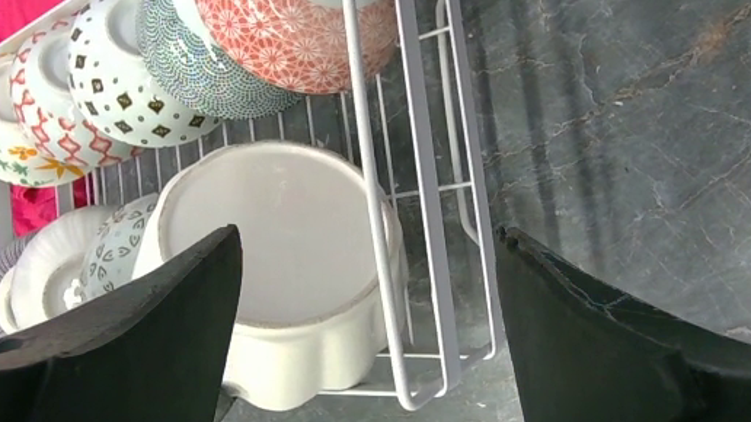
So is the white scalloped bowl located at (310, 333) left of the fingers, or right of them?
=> left
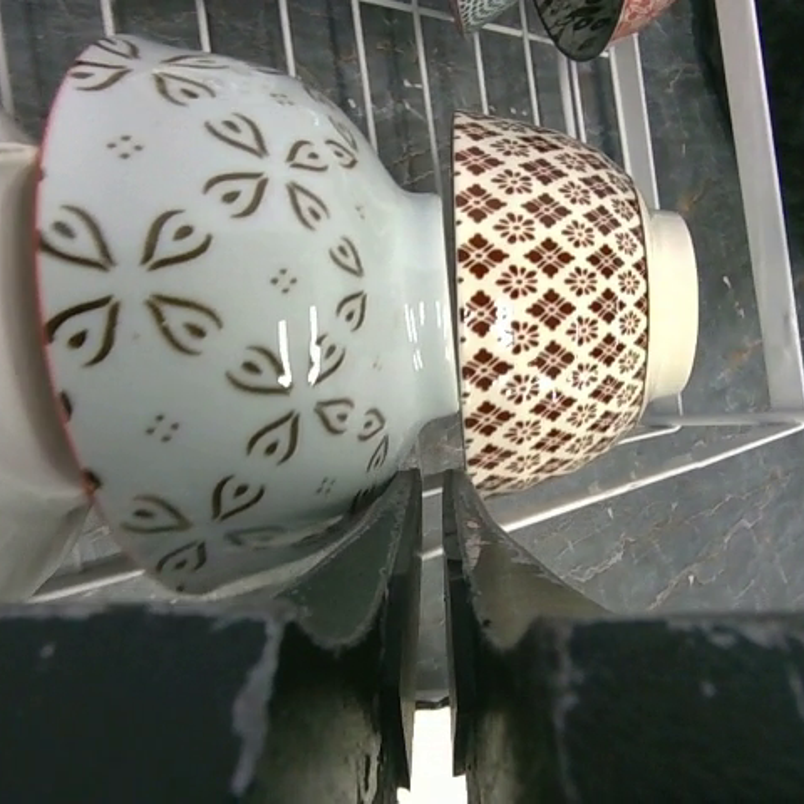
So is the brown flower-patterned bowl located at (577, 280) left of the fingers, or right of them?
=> right
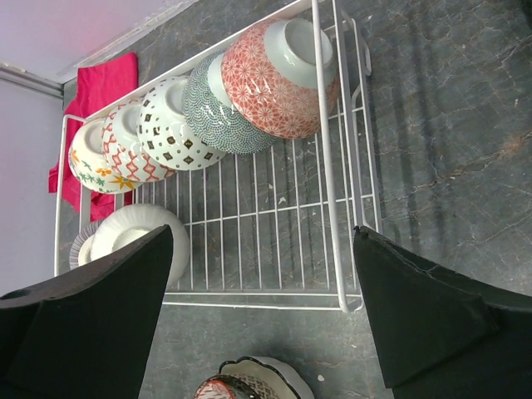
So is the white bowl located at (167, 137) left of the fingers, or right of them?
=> left
